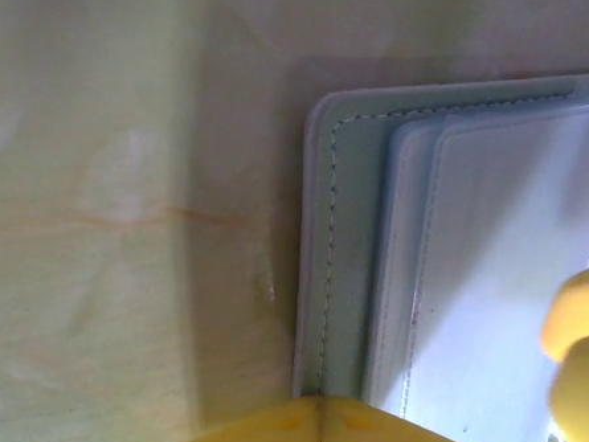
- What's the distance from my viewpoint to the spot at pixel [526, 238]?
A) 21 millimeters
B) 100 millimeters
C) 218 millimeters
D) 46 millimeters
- B
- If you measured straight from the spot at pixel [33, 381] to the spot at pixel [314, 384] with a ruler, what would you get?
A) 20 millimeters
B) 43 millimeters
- B
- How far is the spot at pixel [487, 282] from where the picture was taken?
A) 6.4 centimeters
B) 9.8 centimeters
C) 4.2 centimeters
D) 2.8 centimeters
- B
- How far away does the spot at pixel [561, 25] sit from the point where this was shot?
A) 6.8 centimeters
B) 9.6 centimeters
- B
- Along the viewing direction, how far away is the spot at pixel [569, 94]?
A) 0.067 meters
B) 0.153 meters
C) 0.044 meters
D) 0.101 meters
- D
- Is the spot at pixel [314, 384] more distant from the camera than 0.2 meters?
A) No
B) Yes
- A
